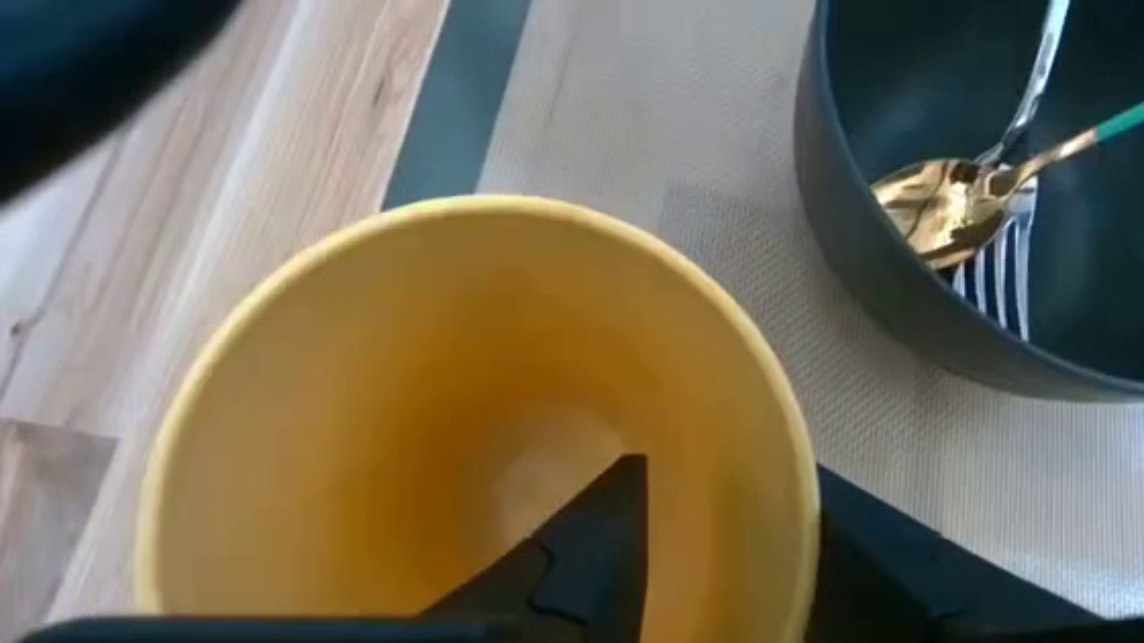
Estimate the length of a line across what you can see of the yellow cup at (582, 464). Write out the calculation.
Physical size ~ 8.1 cm
Opposite edges: (193, 367), (818, 523)
Size in the image = sqrt((818 - 193)**2 + (523 - 367)**2) = 644 px
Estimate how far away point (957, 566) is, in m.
0.068
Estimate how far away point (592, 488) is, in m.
0.091
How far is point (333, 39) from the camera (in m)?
0.217
